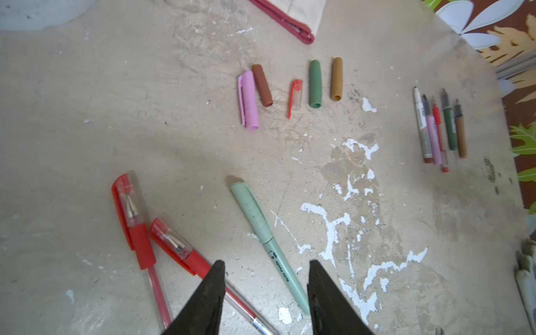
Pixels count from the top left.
how far sideways is the pale green pen located at (269,246) from the tool tip Answer: Just about 3 mm right.
